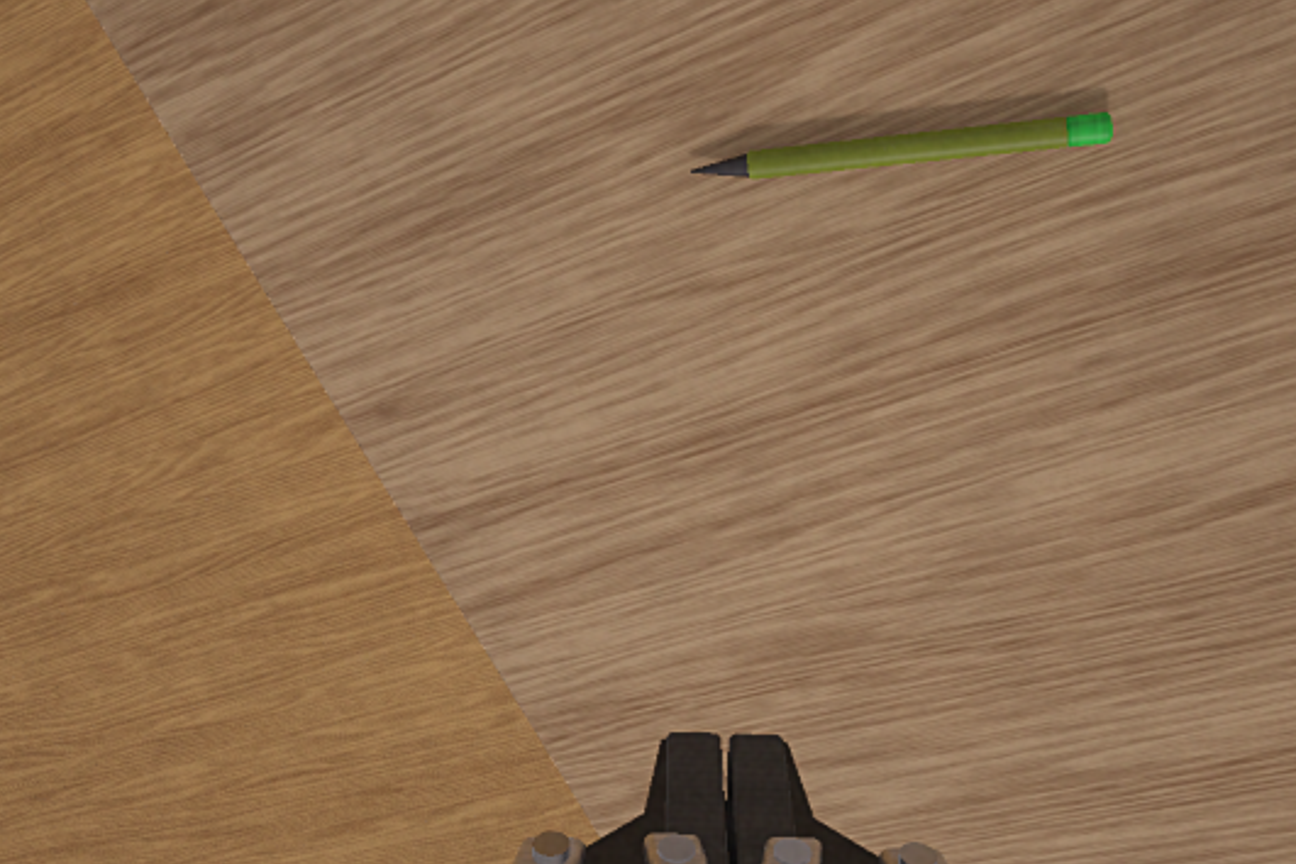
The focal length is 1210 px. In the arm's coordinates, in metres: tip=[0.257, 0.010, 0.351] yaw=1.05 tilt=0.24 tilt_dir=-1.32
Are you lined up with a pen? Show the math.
Pen: pixel (918, 147)
Spot straight below the gripper: (839, 172)
Offset right in the image ≈ 0.026 m
Offset up in the image ≈ 0.014 m
Image right, in the arm's axes = (cos(yaw), sin(yaw)) = (cos(1.05), sin(1.05)) = (0.498, 0.867)
Image up, in the arm's axes = (-sin(yaw), cos(yaw)) = (-0.867, 0.498)
Move = offset right × image right + offset up × image up = 0.026 × (0.498, 0.867) + 0.014 × (-0.867, 0.498) = (0.001, 0.030) m
Goal = tip + move = (0.257, 0.010) + (0.001, 0.030) = (0.258, 0.040) m
Distance to move = √(0.001² + 0.030²) = 0.030 m
Lined up (within 0.02 m)? 0.030 ≥ 0.02, so no
